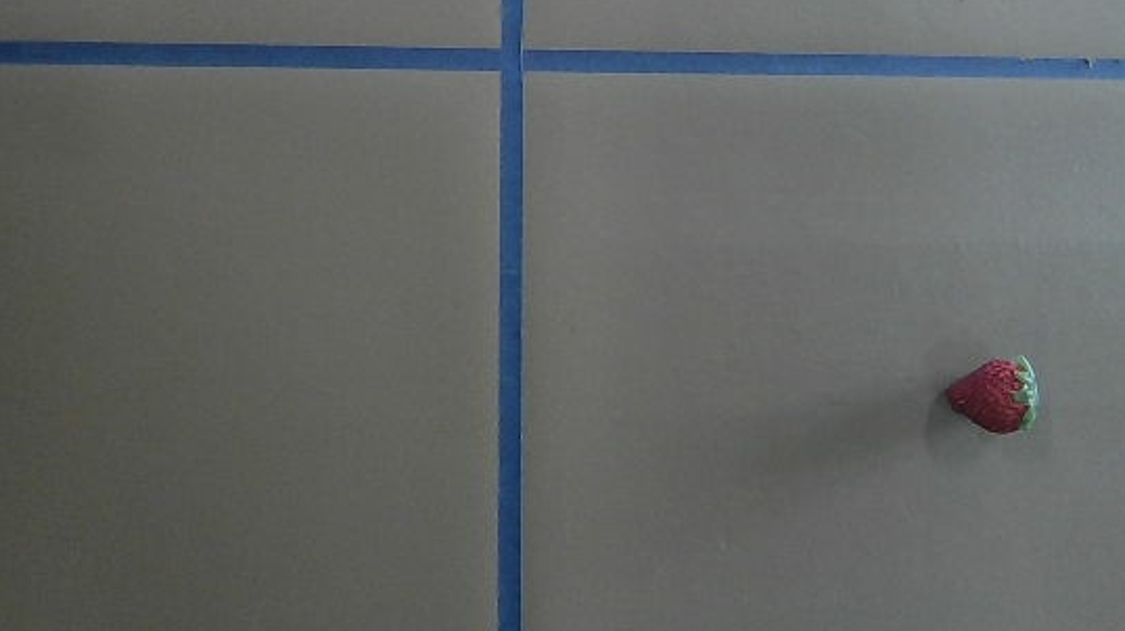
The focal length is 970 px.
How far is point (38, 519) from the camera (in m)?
0.403
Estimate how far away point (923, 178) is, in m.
0.444
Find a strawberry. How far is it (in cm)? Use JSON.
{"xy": [998, 395], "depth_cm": 41.2}
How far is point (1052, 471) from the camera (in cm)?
44.1
